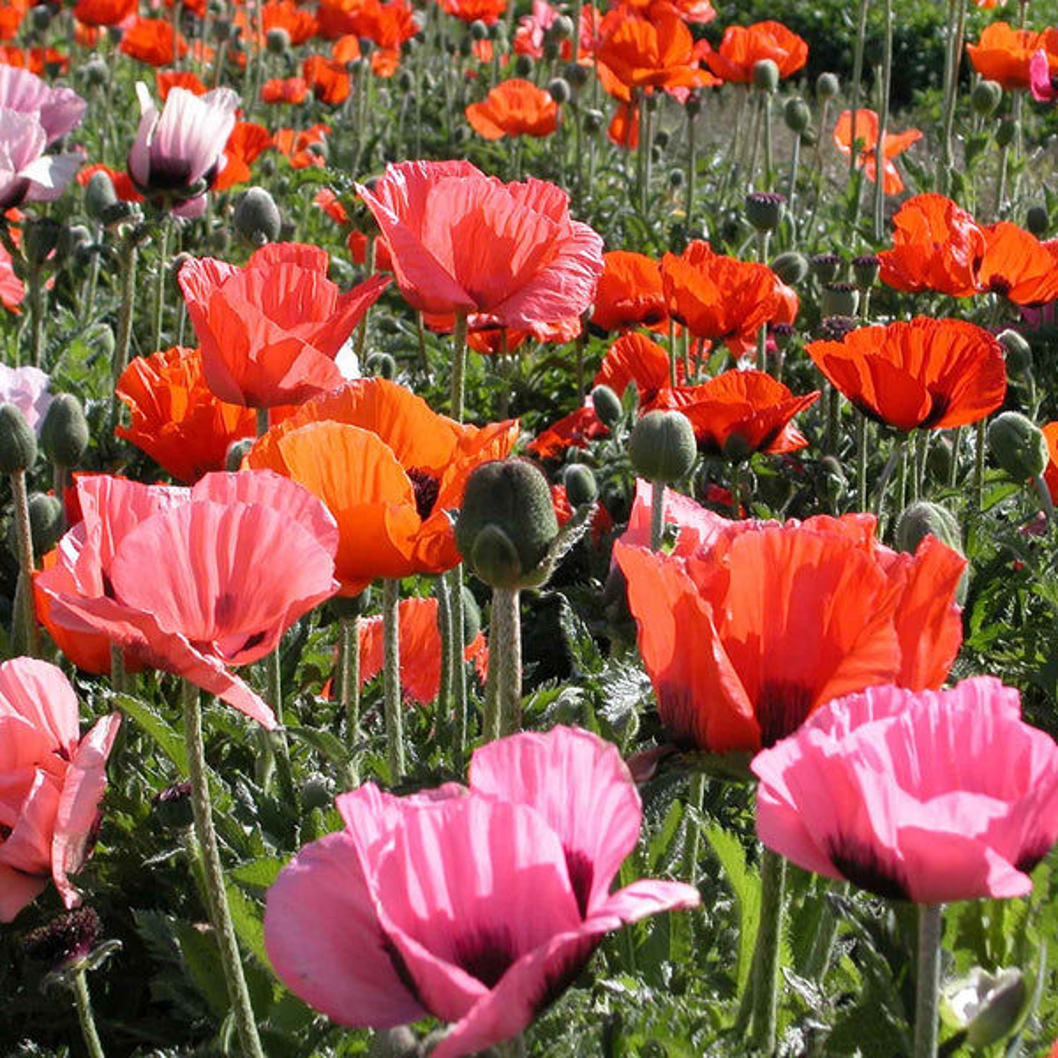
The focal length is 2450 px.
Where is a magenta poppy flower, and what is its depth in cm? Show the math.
Location: (466, 891)
Endpoints: (283, 976), (639, 813)
Apparent size = sqrt((639 - 283)**2 + (976 - 813)**2) = 392 px
Physical size ~ 10.9 cm
Distance from the camera = focal length * physical size / apparent size = 2450 * 10.9 / 392 = 68.1 cm
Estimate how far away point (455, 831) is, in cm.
67.4
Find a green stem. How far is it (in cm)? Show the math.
Location: (216, 870)
Endpoints: (184, 683), (251, 1057)
Apparent size = sqrt((251 - 184)**2 + (1057 - 683)**2) = 380 px
Physical size ~ 13.1 cm
Distance from the camera = focal length * physical size / apparent size = 2450 * 13.1 / 380 = 84.5 cm
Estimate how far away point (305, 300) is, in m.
1.110
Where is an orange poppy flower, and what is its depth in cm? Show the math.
Location: (787, 623)
Endpoints: (639, 644), (953, 598)
Apparent size = sqrt((953 - 639)**2 + (644 - 598)**2) = 317 px
Physical size ~ 10.0 cm
Distance from the camera = focal length * physical size / apparent size = 2450 * 10.0 / 317 = 77.3 cm
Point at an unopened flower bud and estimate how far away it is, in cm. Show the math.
Location: (663, 447)
Endpoints: (656, 480), (669, 411)
Apparent size = sqrt((669 - 656)**2 + (480 - 411)**2) = 70 px
Physical size ~ 3.0 cm
Distance from the camera = focal length * physical size / apparent size = 2450 * 3.0 / 70 = 105.0 cm
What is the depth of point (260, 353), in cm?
108.0
